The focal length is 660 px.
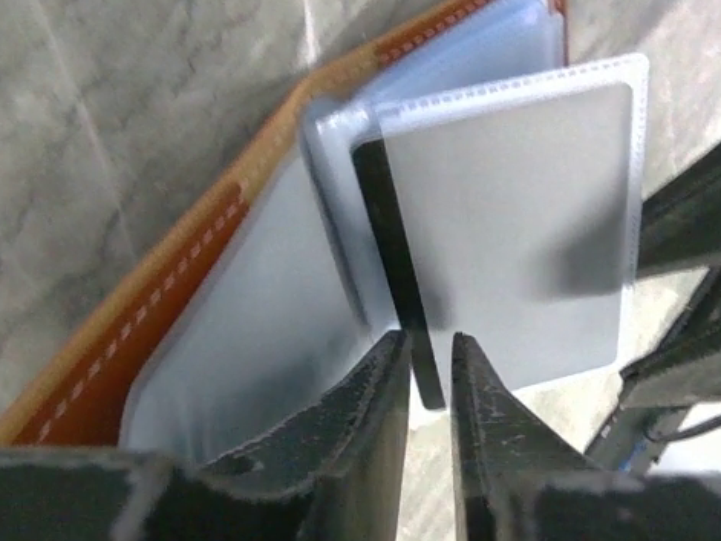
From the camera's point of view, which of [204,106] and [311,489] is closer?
[311,489]

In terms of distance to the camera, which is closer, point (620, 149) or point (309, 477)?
point (309, 477)

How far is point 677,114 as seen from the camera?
23.8cm

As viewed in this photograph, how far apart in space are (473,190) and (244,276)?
49 mm

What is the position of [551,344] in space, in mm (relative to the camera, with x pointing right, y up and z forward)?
(48, -18, 160)

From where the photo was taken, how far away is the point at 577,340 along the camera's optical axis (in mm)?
161

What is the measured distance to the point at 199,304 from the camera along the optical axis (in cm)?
9.8

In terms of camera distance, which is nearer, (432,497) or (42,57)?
(42,57)

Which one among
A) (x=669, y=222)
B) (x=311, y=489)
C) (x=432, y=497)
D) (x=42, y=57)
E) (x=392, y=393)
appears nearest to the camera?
(x=311, y=489)

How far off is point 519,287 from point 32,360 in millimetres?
95

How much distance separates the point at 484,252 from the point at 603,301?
3.7 centimetres

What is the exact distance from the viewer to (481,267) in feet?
0.466

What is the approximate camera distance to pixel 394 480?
0.402 ft

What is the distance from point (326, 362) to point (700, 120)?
0.207m

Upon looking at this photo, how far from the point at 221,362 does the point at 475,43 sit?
0.260 feet

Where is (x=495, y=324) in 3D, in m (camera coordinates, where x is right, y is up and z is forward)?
(0.032, -0.013, 0.153)

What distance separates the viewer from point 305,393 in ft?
0.422

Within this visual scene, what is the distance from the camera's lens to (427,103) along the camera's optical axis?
0.391ft

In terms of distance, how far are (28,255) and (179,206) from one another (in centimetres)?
2.4

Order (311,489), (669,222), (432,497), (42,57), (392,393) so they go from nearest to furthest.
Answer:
1. (311,489)
2. (42,57)
3. (392,393)
4. (669,222)
5. (432,497)

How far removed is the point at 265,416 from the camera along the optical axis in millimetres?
117

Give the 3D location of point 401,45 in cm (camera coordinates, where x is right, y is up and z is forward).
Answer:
(0.8, 4.4, 12.8)

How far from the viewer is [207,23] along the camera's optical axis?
0.107m
